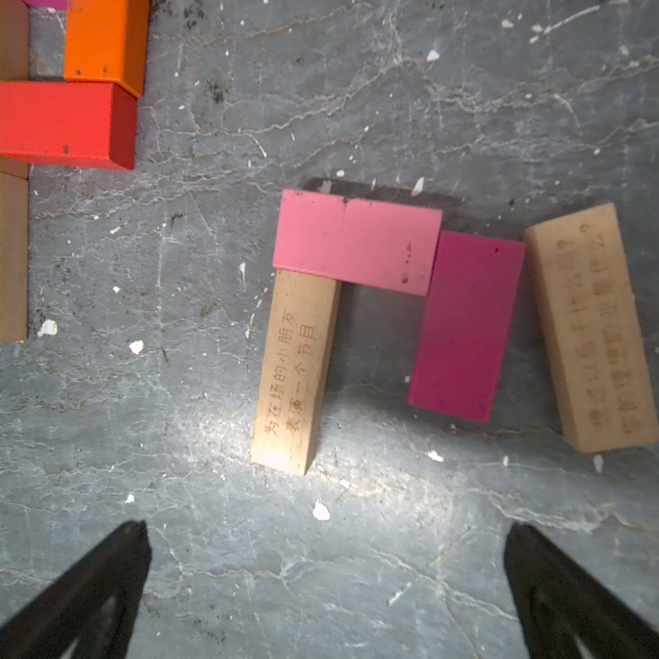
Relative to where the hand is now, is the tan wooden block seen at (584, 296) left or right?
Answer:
Right.
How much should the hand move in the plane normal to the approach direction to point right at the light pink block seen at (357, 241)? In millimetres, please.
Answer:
8 millimeters right, 54 millimeters up.
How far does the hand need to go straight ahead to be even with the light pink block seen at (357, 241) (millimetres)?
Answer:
73 millimeters.
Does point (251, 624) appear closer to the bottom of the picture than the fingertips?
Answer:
Yes.
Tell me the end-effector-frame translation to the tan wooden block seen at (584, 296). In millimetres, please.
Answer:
83 millimeters right, 42 millimeters up, 53 millimeters forward.
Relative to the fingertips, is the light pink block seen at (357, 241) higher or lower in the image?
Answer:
Higher.
